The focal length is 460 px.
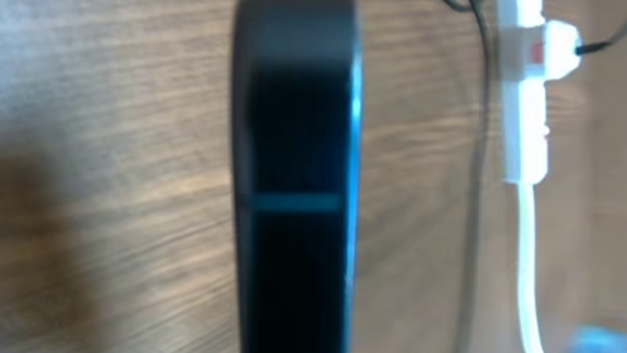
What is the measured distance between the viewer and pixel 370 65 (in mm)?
291

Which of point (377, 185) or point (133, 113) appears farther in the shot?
point (377, 185)

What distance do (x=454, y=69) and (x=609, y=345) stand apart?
26.54 inches

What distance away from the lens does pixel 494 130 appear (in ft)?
1.471

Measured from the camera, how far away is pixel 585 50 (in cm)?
43.4

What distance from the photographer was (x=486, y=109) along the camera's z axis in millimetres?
432

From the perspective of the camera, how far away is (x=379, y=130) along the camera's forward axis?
30.0cm

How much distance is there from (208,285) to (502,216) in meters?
0.363

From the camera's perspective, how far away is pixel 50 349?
0.151 meters

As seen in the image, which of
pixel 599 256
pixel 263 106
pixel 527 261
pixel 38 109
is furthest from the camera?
pixel 599 256

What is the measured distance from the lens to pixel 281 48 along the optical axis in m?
0.047

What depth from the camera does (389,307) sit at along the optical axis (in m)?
0.314

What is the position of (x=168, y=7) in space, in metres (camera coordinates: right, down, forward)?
(-0.058, -0.067, 0.185)

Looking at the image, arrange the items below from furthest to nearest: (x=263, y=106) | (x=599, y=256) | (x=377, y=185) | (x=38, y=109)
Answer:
(x=599, y=256) → (x=377, y=185) → (x=38, y=109) → (x=263, y=106)

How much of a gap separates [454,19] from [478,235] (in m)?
0.192

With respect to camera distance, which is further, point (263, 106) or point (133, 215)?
point (133, 215)

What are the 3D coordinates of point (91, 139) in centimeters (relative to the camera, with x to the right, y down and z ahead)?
(-7.9, -1.3, 16.1)

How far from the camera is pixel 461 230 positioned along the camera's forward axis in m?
0.398

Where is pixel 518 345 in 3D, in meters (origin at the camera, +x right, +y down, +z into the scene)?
(0.237, 0.195, 0.525)

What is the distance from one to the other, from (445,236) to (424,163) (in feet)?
0.233

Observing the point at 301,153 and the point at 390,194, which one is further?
the point at 390,194

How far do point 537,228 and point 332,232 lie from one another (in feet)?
1.933
